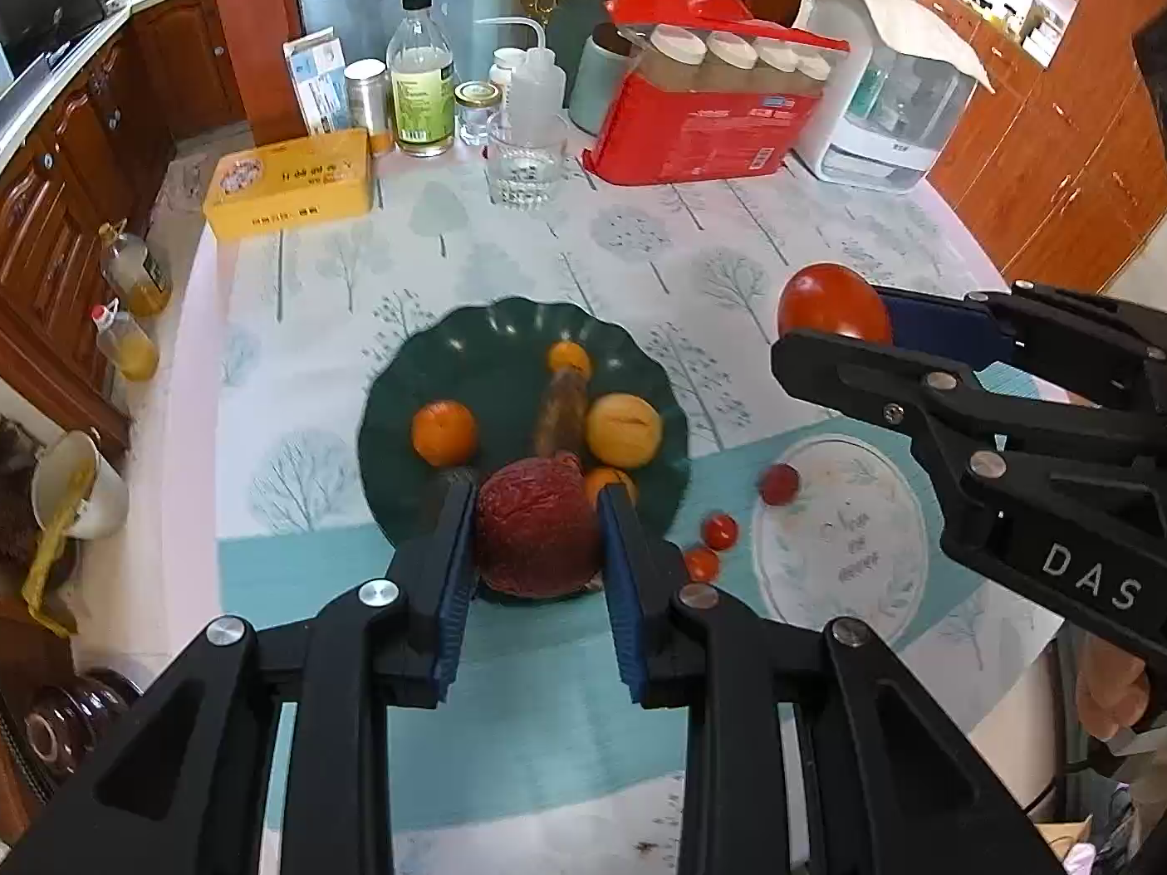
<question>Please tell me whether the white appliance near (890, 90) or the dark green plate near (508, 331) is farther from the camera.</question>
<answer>My answer is the white appliance.</answer>
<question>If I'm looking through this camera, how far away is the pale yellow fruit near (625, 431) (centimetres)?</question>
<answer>That's 33.8 centimetres.</answer>
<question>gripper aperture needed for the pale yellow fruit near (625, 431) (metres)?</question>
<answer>It measures about 0.057 metres.</answer>
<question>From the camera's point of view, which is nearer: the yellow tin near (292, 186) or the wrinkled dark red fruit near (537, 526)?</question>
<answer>The nearer one is the wrinkled dark red fruit.</answer>
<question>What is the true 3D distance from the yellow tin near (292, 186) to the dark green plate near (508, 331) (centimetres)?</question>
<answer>It comes to 27.2 centimetres.</answer>
